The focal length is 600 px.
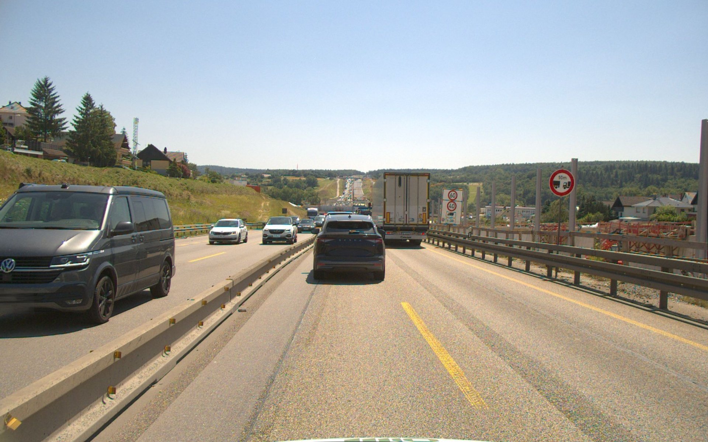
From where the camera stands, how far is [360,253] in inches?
556

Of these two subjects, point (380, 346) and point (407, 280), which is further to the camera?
point (407, 280)

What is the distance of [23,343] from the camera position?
278 inches

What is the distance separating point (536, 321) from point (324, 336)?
3442mm

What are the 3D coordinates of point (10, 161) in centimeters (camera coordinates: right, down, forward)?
(-4562, -700, 7766)

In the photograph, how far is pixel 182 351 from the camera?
250 inches

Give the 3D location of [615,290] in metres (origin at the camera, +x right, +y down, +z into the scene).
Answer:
(5.49, 1.50, 12.80)

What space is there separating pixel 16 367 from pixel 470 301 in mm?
7651

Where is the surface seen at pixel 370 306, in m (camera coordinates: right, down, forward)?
(0.18, 1.50, 10.48)

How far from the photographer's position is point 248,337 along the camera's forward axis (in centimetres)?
765

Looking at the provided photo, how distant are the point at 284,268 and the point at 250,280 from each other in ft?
19.8

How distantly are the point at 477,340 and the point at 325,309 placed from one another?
3.17 metres

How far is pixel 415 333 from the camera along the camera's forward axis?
8087 millimetres

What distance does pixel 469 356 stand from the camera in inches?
264

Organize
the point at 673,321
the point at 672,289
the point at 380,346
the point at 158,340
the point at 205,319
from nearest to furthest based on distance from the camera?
1. the point at 158,340
2. the point at 380,346
3. the point at 205,319
4. the point at 673,321
5. the point at 672,289

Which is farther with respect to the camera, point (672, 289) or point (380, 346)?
point (672, 289)

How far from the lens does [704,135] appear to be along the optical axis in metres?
17.2

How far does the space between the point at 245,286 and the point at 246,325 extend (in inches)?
111

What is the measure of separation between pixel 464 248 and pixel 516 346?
70.7 ft

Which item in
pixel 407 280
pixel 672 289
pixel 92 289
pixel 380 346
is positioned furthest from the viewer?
pixel 407 280

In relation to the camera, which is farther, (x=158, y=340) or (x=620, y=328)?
(x=620, y=328)

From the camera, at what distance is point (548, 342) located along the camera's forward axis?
24.9 feet

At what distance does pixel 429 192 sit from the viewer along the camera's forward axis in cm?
3313
